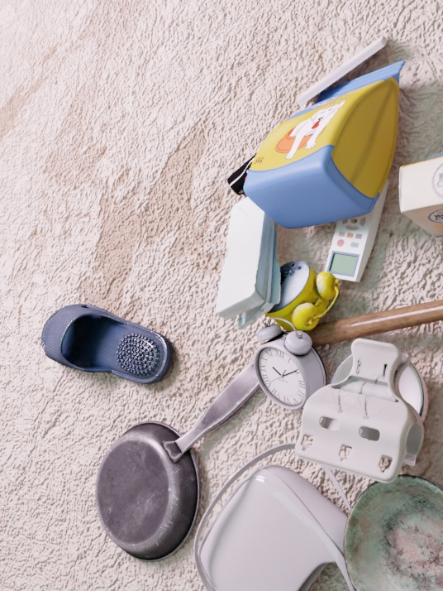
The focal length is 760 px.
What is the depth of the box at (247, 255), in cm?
96.5
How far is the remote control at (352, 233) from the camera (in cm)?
95.3
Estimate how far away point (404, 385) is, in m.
0.84
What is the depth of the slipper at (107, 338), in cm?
111.1
